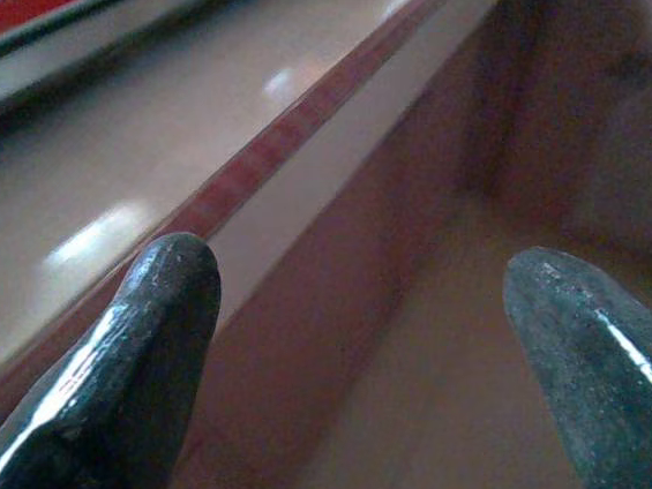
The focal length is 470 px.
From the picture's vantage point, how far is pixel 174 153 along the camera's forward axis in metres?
0.232

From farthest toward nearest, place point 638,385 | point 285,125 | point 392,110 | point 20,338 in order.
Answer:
point 392,110 → point 285,125 → point 20,338 → point 638,385

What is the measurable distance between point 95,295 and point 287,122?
0.130 meters

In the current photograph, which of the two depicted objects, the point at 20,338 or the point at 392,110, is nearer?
the point at 20,338

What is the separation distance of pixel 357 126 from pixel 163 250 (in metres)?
0.230

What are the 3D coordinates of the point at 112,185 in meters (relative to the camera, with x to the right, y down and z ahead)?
(-0.098, -0.027, 0.218)

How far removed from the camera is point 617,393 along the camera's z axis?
6.4 cm

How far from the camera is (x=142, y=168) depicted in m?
0.225

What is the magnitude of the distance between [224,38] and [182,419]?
0.972 ft

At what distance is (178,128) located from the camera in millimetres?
247

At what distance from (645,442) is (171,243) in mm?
84

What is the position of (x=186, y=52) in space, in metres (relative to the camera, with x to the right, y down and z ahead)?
(-0.090, -0.124, 0.307)

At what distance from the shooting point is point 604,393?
67 millimetres

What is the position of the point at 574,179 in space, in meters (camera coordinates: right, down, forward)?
(0.463, -0.122, 0.858)

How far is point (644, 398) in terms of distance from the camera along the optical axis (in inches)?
2.32

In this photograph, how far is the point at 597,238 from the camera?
89.5cm

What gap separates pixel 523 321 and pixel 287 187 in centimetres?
18.4

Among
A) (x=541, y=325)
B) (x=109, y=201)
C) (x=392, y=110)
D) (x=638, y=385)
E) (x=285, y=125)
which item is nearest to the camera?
(x=638, y=385)

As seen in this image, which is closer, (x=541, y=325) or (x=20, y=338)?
(x=541, y=325)

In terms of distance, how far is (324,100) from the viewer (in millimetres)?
270

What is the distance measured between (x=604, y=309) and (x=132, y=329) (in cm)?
7.0

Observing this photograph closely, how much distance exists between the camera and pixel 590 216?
0.878 meters

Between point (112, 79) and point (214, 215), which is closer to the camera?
point (214, 215)
